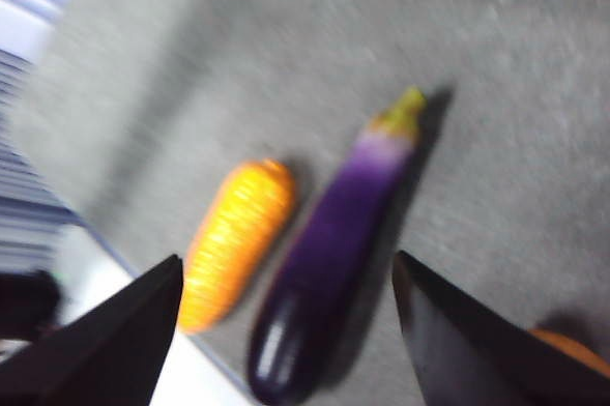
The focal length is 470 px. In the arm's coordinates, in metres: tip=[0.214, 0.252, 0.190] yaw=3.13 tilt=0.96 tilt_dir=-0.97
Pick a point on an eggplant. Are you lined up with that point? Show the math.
Eggplant: at (336, 252)
Spot straight below the gripper: (487, 305)
Error right in the image ~ -0.062 m
Error up in the image ~ 0.026 m
Image right, in the arm's axes = (cos(yaw), sin(yaw)) = (cos(3.13), sin(3.13)) = (-1.000, 0.012)
Image up, in the arm's axes = (-sin(yaw), cos(yaw)) = (-0.012, -1.000)
Move = error right * image right + error up * image up = -0.062 * (-1.000, 0.012) + 0.026 * (-0.012, -1.000) = (0.062, -0.027) m
Goal = tip + move = (0.214, 0.252) + (0.062, -0.027) = (0.276, 0.225) m
Length of the move = sqrt(0.062**2 + (-0.027)**2) = 0.068 m
Lined up (within 0.02 m)? 0.068 >= 0.02, so no
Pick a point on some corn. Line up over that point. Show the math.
Corn: at (232, 240)
Spot straight below the gripper: (487, 305)
Error right in the image ~ -0.149 m
Error up in the image ~ 0.043 m
Image right, in the arm's axes = (cos(yaw), sin(yaw)) = (cos(3.13), sin(3.13)) = (-1.000, 0.012)
Image up, in the arm's axes = (-sin(yaw), cos(yaw)) = (-0.012, -1.000)
Move = error right * image right + error up * image up = -0.149 * (-1.000, 0.012) + 0.043 * (-0.012, -1.000) = (0.148, -0.045) m
Goal = tip + move = (0.214, 0.252) + (0.148, -0.045) = (0.362, 0.207) m
Length of the move = sqrt(0.148**2 + (-0.045)**2) = 0.155 m
Lined up before moving (within 0.02 m)? 0.155 >= 0.02, so no
